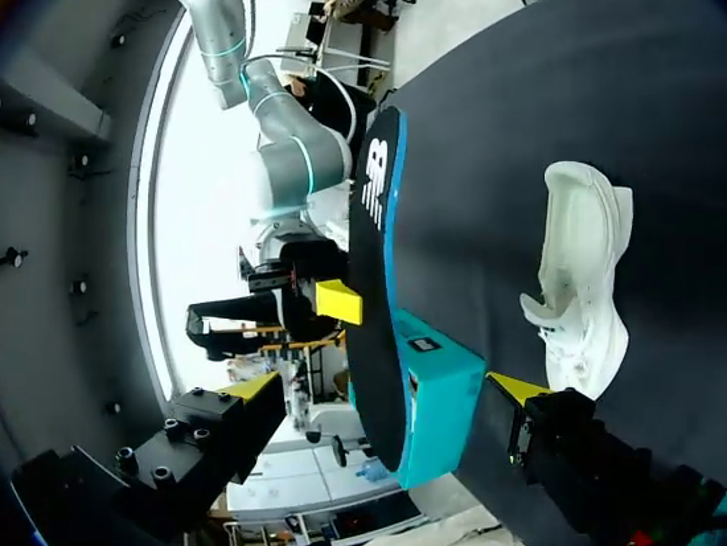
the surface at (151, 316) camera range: 93.7 in
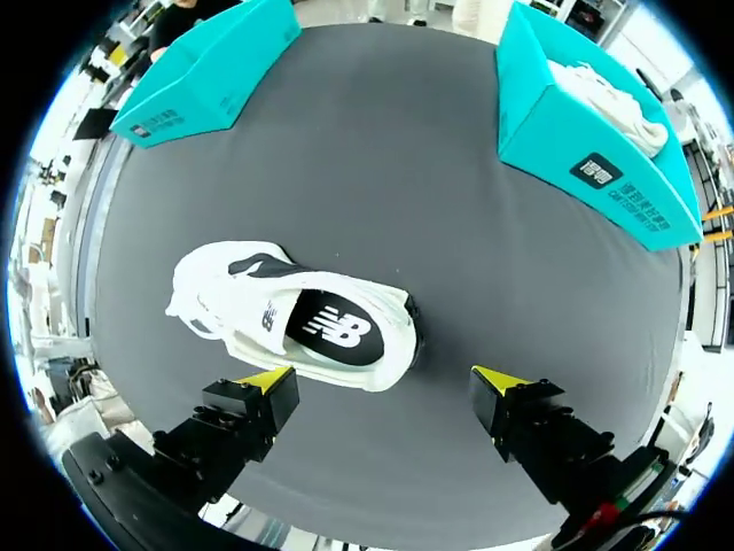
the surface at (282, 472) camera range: 9.7 in
